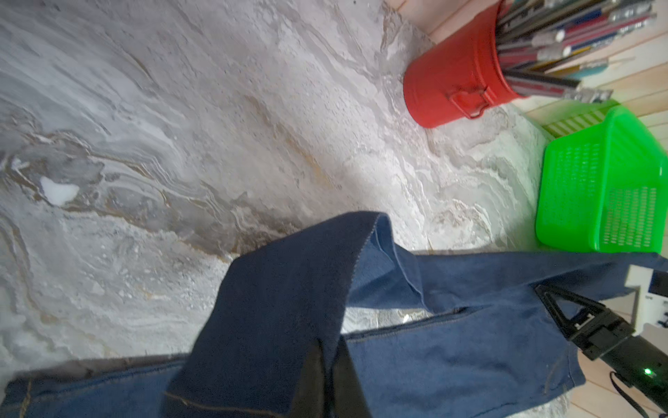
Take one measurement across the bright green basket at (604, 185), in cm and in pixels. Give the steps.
Physical size ≈ 20.6 cm
Opposite edges: (601, 251), (604, 119)
Size in pixels = √((604 - 601)² + (251 - 119)²) = 132 px
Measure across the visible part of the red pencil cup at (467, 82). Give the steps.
Physical size ≈ 8.7 cm
Opposite edges: (447, 38), (482, 113)
Size in pixels = √((482 - 447)² + (113 - 38)²) = 83 px
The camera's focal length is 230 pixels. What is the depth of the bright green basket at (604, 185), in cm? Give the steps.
Depth = focal length × physical size / size in pixels = 230 × 20.6 / 132 = 35.9 cm
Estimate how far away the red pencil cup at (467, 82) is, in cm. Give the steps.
Depth = focal length × physical size / size in pixels = 230 × 8.7 / 83 = 24.1 cm
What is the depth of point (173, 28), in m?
0.205
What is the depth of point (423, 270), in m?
0.337
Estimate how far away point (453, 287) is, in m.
0.357
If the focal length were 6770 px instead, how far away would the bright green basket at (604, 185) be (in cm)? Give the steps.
Depth = focal length × physical size / size in pixels = 6770 × 20.6 / 132 = 1056.5 cm
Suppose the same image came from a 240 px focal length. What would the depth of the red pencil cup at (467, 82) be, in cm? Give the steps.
Depth = focal length × physical size / size in pixels = 240 × 8.7 / 83 = 25.2 cm
